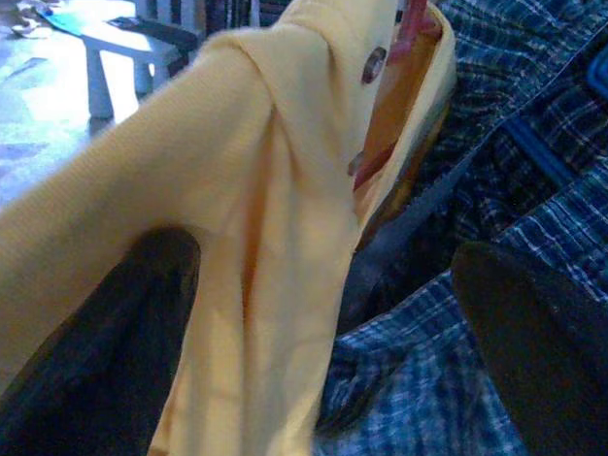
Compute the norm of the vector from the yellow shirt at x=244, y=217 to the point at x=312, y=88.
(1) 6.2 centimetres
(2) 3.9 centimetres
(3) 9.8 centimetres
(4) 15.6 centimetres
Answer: 2
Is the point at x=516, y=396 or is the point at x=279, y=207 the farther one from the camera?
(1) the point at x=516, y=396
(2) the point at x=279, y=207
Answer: 2
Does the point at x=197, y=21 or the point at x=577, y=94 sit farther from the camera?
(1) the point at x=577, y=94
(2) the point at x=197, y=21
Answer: 2
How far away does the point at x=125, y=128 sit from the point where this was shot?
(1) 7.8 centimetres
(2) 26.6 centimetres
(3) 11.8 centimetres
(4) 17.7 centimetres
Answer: 1
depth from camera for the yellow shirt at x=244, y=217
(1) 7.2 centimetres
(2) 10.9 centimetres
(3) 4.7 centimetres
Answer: 2
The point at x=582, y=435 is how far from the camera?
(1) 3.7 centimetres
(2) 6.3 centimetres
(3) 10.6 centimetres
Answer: 2
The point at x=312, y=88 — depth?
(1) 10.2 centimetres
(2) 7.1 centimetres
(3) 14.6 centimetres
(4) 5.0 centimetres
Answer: 1
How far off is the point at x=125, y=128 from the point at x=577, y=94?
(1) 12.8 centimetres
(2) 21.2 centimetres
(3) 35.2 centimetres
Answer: 2
